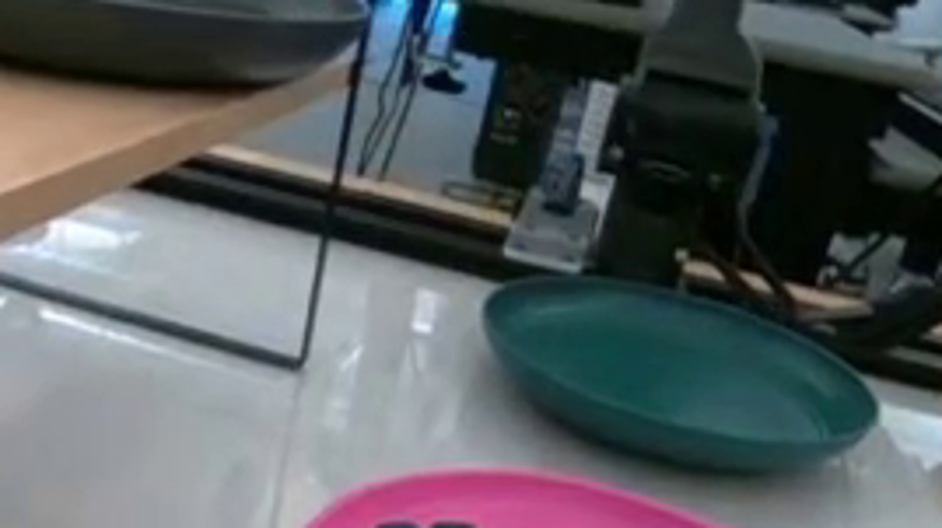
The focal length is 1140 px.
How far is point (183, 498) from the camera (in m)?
0.43
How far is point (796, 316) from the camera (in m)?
0.70
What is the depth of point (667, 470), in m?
0.52
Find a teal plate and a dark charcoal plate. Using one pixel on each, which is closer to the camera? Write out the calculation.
Teal plate: at (653, 368), depth ≈ 60.0 cm
Dark charcoal plate: at (78, 1), depth ≈ 31.6 cm
Depths: 31.6 < 60.0
Closer to the camera: dark charcoal plate
